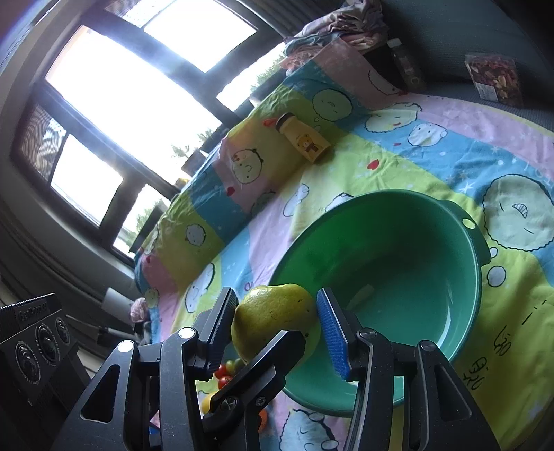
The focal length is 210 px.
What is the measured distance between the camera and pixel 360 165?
359mm

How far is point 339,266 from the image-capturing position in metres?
0.258

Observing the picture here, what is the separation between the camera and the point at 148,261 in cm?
69.4

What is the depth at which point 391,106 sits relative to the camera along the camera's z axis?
0.413 meters

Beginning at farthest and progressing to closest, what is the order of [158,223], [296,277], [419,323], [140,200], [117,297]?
[140,200] → [117,297] → [158,223] → [296,277] → [419,323]

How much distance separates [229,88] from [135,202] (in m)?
0.908

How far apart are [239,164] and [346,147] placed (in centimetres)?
28.1

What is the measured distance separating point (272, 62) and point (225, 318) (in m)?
1.474

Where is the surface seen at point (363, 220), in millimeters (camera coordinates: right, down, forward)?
(93, -19, 214)

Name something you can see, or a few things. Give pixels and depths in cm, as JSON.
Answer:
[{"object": "basin", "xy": [409, 250], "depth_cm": 19.2}, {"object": "pear", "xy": [274, 316], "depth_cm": 10.5}]

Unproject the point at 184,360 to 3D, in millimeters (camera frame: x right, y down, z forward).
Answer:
(-32, 44, 62)

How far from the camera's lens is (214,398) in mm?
66

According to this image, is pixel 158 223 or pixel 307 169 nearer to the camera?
pixel 307 169

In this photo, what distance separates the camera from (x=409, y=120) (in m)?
0.333

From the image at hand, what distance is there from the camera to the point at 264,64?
101.4cm

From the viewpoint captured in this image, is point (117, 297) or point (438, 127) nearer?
point (438, 127)

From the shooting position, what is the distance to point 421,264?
0.179 metres

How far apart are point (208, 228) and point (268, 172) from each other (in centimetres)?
25.0
